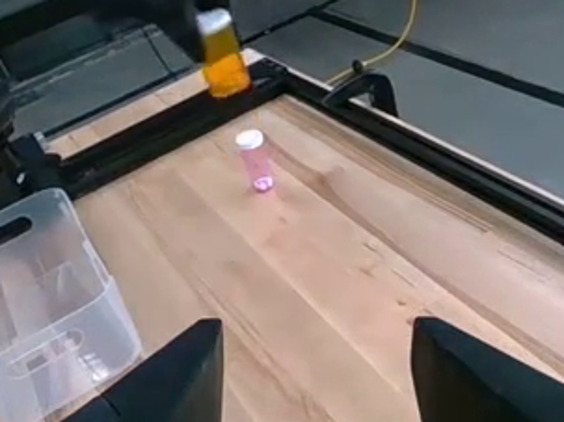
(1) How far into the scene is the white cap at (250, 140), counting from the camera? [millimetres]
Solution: 610mm
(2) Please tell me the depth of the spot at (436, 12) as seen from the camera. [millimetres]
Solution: 3138mm
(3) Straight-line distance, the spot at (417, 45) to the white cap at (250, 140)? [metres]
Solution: 2.468m
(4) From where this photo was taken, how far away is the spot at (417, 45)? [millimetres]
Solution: 2879mm
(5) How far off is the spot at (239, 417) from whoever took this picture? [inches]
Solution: 16.5in
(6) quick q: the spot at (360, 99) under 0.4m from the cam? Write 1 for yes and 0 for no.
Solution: 0
